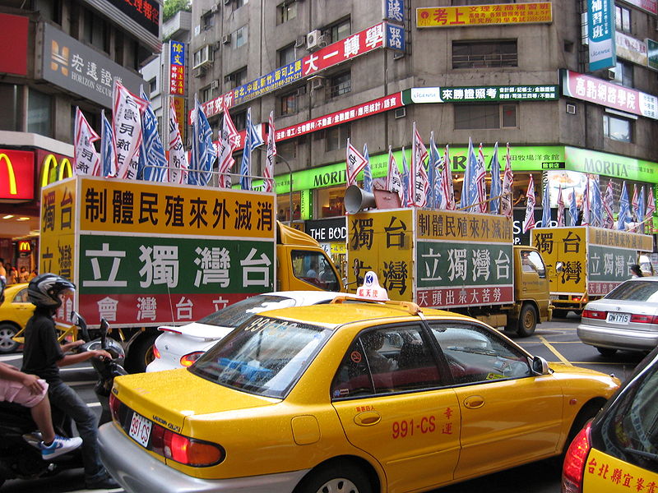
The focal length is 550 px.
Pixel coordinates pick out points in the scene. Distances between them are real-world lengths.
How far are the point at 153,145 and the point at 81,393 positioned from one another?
5467mm

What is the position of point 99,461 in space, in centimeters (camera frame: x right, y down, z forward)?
(-167, 156, 404)

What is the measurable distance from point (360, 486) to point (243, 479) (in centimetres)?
79

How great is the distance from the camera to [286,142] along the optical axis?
119 feet

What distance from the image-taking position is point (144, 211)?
8367 mm

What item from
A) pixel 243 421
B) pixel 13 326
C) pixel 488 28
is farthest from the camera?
pixel 488 28

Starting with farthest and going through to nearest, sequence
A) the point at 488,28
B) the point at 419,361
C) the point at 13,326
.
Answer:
the point at 488,28 → the point at 13,326 → the point at 419,361

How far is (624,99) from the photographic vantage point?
3111 cm

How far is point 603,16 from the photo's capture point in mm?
27875

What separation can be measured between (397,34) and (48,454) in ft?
92.1

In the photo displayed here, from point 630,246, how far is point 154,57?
2263 cm

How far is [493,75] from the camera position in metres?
27.7

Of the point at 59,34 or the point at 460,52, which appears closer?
the point at 59,34

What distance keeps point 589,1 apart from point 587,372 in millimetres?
29412

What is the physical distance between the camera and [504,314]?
13906 mm

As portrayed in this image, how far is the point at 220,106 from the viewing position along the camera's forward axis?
42.0 metres

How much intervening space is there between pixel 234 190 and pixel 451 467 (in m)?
6.72

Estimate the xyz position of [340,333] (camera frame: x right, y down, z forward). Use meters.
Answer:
(0.07, 0.56, 3.55)

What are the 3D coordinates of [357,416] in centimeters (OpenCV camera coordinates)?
(17, 101, 329)

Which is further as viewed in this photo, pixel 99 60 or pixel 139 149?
pixel 99 60

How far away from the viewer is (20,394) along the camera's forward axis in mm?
3697

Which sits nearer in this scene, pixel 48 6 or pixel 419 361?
pixel 419 361

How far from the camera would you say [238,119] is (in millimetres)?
41469
